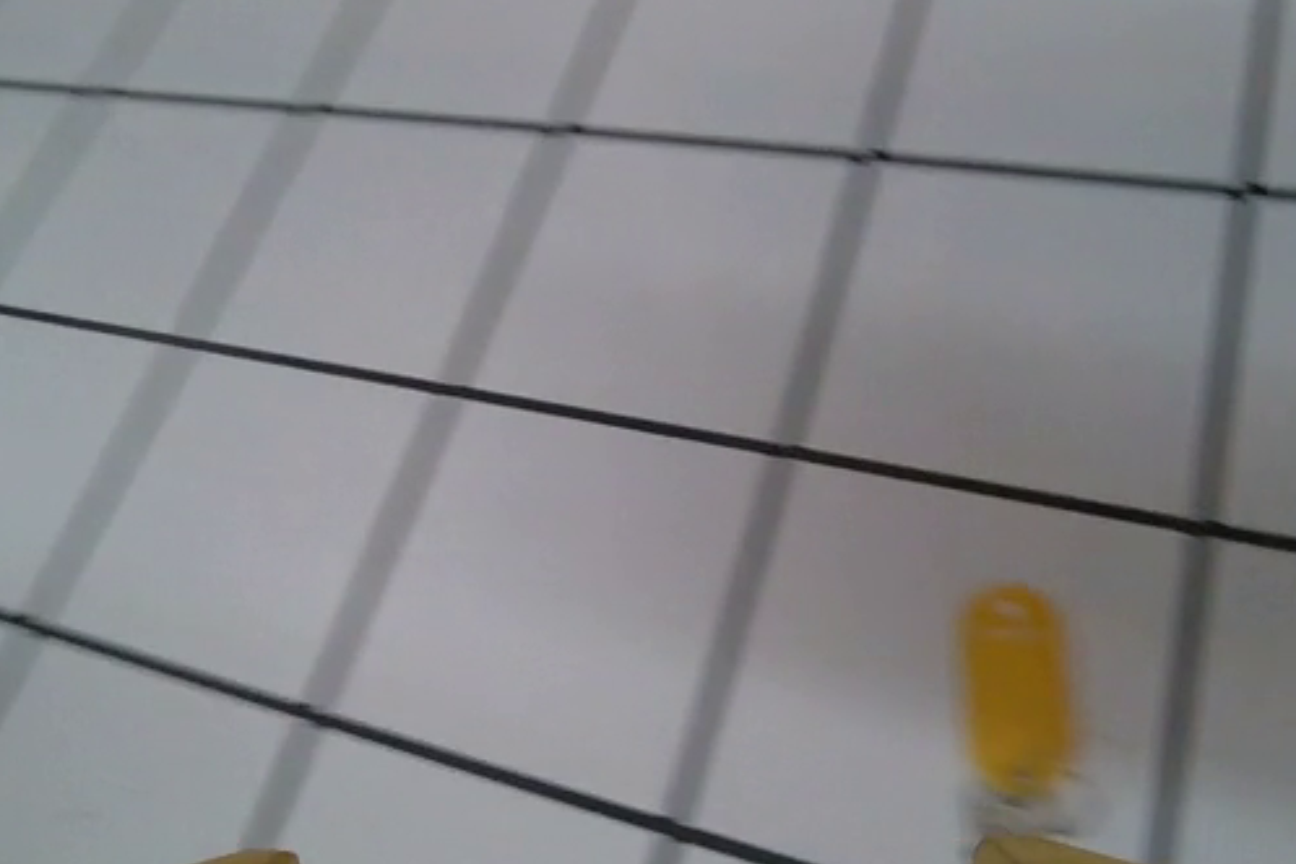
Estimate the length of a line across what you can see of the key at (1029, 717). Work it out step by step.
Real size ~ 2.4 cm
Edges: (962, 722), (1073, 714)
Size in pixels = sqrt((1073 - 962)**2 + (722 - 714)**2) = 111 px
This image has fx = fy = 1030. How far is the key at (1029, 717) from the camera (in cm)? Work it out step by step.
Depth = focal length * real size / size in pixels = 1030 * 2.4 / 111 = 22.3 cm
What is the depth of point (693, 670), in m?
0.25
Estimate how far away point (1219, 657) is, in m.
0.23
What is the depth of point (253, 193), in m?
0.35
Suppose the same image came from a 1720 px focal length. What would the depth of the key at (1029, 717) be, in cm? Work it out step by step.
Depth = focal length * real size / size in pixels = 1720 * 2.4 / 111 = 37.2 cm
